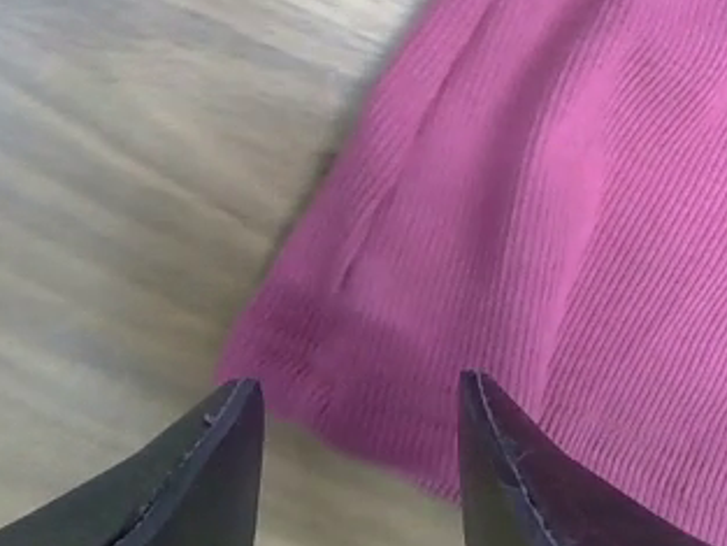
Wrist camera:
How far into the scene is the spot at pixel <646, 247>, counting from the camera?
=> 18 centimeters
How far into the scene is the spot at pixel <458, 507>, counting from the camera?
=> 19 centimeters
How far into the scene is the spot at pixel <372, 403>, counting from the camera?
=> 18 centimeters
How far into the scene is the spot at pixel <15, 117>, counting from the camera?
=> 17 centimeters
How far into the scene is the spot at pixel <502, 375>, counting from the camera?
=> 18 centimeters
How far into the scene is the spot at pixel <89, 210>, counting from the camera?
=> 18 centimeters
